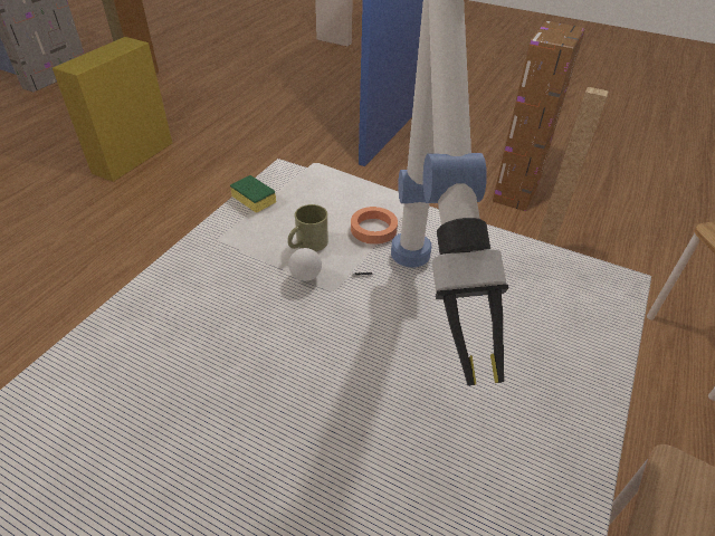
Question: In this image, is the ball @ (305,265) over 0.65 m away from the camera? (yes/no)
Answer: Yes

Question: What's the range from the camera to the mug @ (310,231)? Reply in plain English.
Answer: The mug @ (310,231) sits 1.129 m from the camera.

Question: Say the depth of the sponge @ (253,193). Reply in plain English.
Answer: In this image, the depth of the sponge @ (253,193) is roughly 1.261 m.

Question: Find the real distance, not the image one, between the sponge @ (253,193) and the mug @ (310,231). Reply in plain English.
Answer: Between the sponge @ (253,193) and the mug @ (310,231), the distance is 0.219 m.

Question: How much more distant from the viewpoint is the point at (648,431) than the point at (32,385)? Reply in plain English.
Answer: Along the optical axis, the point at (648,431) is offset behind the point at (32,385) by 0.881 m.

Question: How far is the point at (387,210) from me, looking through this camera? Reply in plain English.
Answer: In this image, the depth of the point at (387,210) is roughly 1.242 m.

